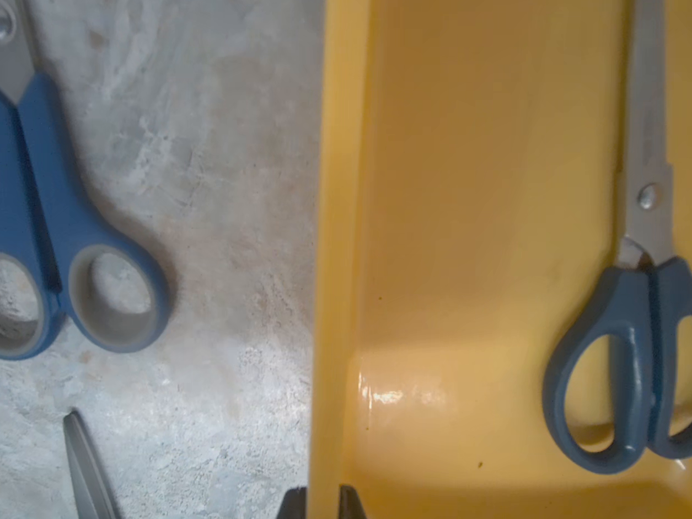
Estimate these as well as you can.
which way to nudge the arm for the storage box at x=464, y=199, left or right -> Right, as far as I can tell.
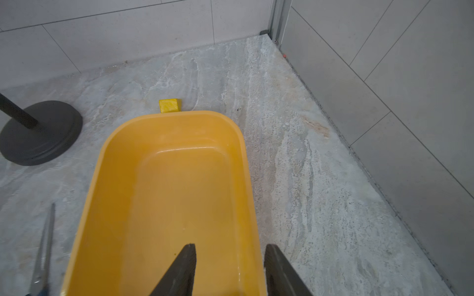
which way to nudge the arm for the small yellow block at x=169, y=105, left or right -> Left, as far as I can tell.
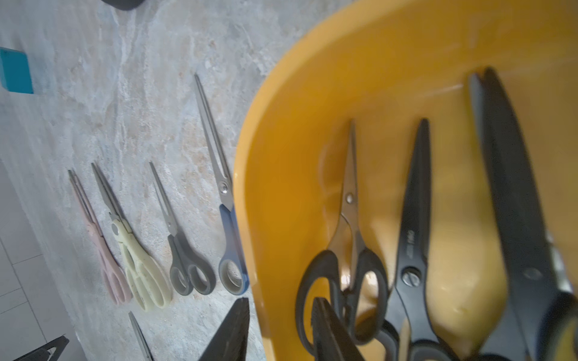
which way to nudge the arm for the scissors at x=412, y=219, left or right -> Right, as far as I can tell.
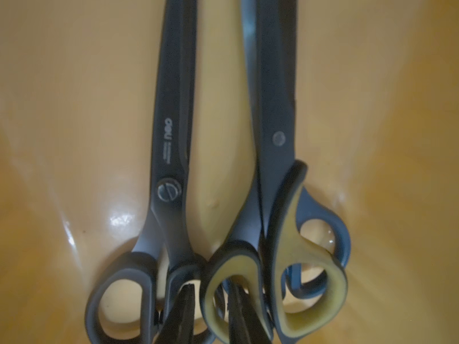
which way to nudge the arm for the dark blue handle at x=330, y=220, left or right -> Right, as far as I can tell.
